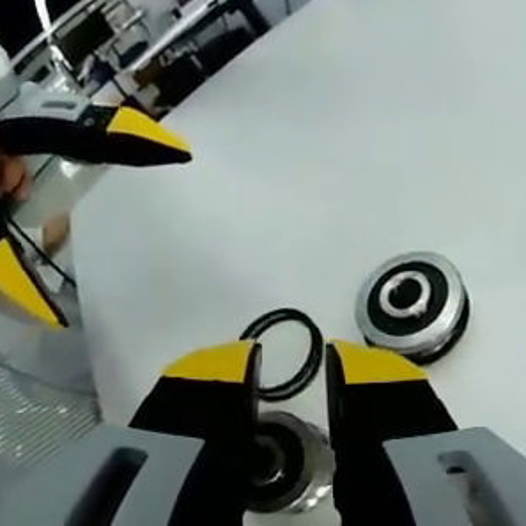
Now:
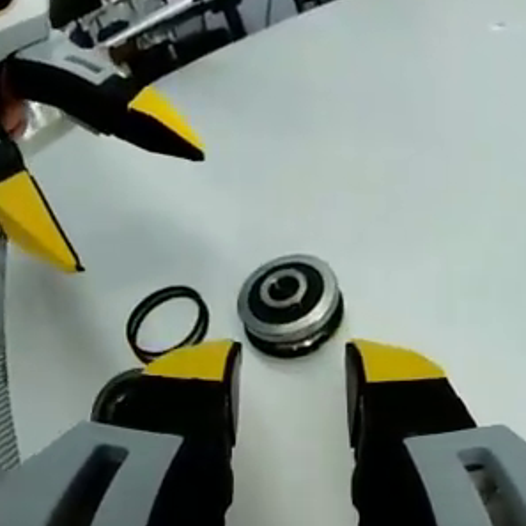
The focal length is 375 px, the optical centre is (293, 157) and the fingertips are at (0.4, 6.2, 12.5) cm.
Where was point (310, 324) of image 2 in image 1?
[442, 329]
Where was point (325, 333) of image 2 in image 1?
[454, 334]
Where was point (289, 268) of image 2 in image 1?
[406, 270]
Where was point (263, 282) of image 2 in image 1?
[380, 291]
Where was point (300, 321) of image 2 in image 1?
[431, 327]
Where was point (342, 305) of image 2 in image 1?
[468, 302]
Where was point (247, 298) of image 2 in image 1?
[366, 311]
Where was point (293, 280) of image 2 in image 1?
[413, 284]
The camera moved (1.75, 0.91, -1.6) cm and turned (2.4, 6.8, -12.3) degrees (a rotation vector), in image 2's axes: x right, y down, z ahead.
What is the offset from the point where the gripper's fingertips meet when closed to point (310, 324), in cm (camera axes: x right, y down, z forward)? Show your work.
In image 1: (442, 329)
Lens distortion: too large to triangulate
Estimated depth ≈ 13.1 cm
Right of the camera ≈ 0.7 cm
Down from the camera ≈ 6.3 cm
Offset = (right, down, depth) − fingertips = (0.7, 6.3, 13.1) − (0.4, 6.2, 12.5) = (0.3, 0.1, 0.6) cm
Would closing now pinch that exact spot? maybe
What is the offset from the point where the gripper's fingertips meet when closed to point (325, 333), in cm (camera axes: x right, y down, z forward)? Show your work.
In image 1: (454, 334)
Lens distortion: too large to triangulate
Estimated depth ≈ 13.5 cm
Right of the camera ≈ 1.3 cm
Down from the camera ≈ 6.9 cm
Offset = (right, down, depth) − fingertips = (1.3, 6.9, 13.5) − (0.4, 6.2, 12.5) = (0.9, 0.7, 1.0) cm
Would closing now pinch that exact spot? maybe
